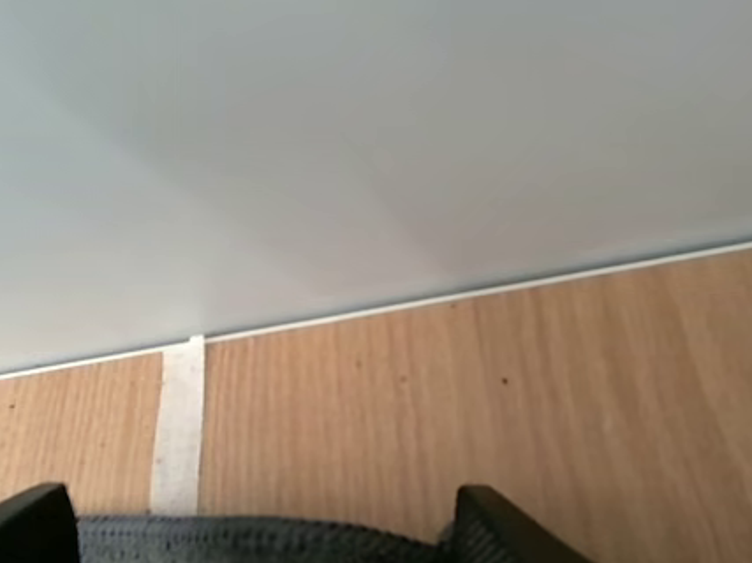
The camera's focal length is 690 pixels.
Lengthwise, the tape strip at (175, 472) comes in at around 3.7 cm.
